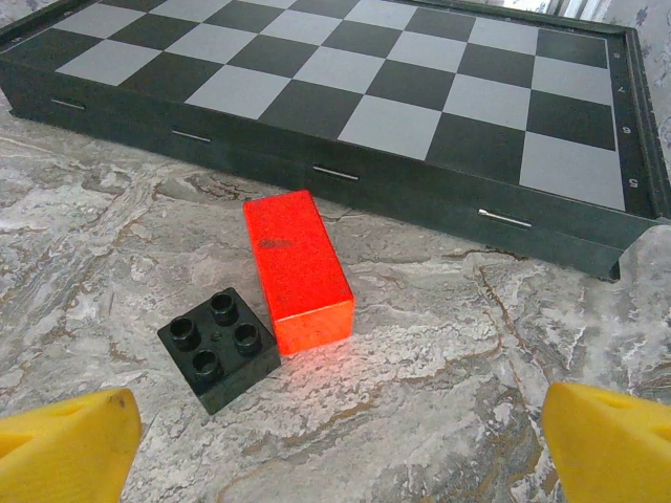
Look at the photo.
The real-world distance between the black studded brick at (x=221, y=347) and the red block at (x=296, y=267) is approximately 39 mm.
